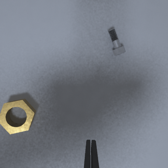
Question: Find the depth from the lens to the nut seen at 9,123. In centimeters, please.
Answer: about 22.6 centimeters

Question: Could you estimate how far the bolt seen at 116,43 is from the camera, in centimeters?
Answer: about 25.0 centimeters

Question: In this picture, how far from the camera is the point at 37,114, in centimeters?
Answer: about 24.5 centimeters

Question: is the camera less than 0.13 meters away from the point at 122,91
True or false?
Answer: false

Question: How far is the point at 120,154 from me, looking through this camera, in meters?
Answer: about 0.264 meters

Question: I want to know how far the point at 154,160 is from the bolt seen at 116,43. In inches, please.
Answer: about 7.2 inches

